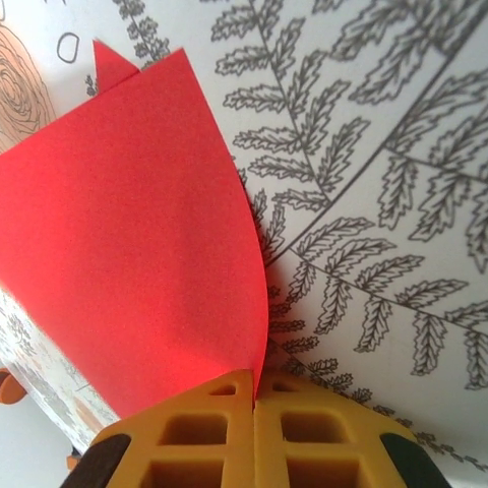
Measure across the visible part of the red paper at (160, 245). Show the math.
True size ≈ 6.5 cm
Edges: (51, 123), (262, 358)
Size in the image = √((262 − 51)² + (358 − 123)²) = 316 px
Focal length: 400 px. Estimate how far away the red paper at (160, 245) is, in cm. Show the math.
Distance = focal length × true size / size in the image = 400 × 6.5 / 316 = 8.2 cm
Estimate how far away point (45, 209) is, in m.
0.096
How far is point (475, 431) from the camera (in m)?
0.062
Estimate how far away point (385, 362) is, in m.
0.067
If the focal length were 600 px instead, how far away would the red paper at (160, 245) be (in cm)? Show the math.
Distance = focal length × true size / size in the image = 600 × 6.5 / 316 = 12.3 cm
